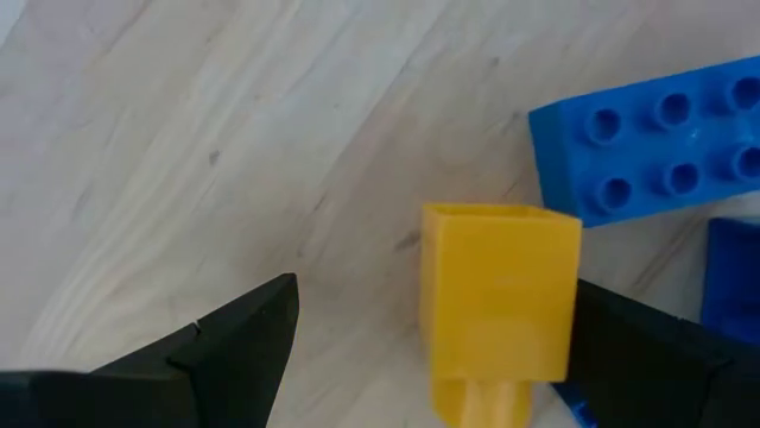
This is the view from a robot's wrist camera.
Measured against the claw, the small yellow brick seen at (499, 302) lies right.
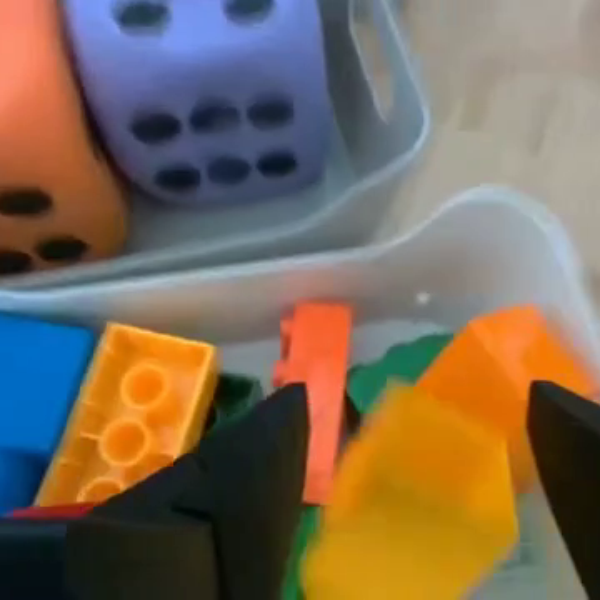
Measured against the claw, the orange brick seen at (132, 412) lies left.
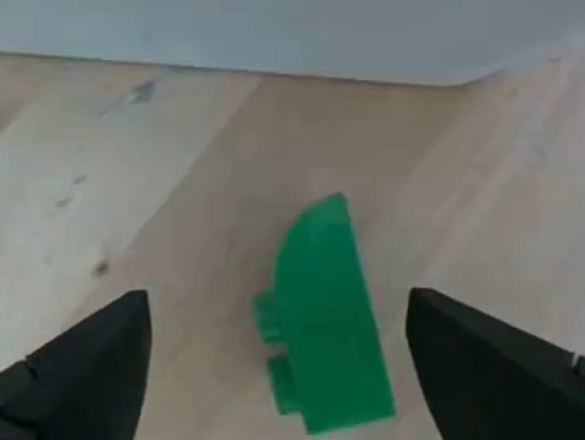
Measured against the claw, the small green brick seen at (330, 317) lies right.
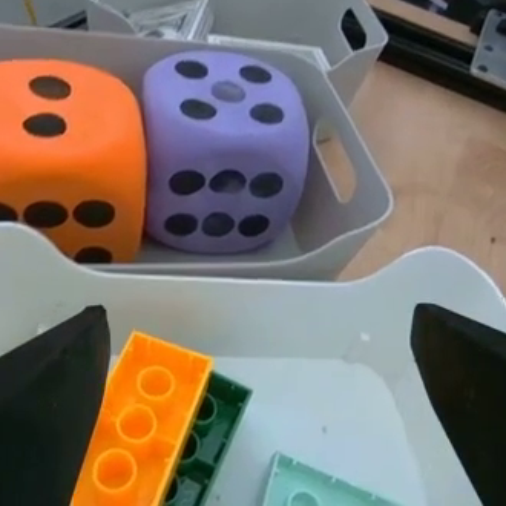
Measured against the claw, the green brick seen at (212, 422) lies left.
